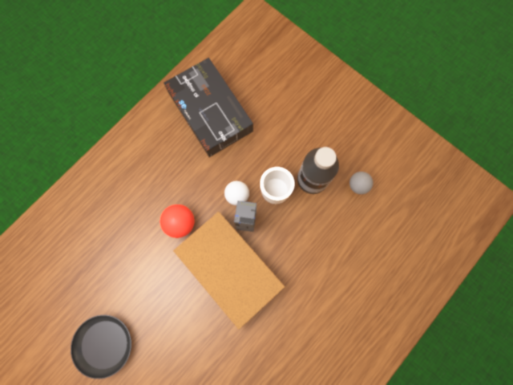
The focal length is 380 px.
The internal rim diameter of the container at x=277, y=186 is 4.7 cm.
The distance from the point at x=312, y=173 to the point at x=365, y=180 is 11.5 cm.
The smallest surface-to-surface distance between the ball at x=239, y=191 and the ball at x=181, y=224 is 6.2 cm.
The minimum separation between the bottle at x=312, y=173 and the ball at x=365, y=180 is 3.4 cm.
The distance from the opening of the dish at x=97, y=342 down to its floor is 1.4 cm.
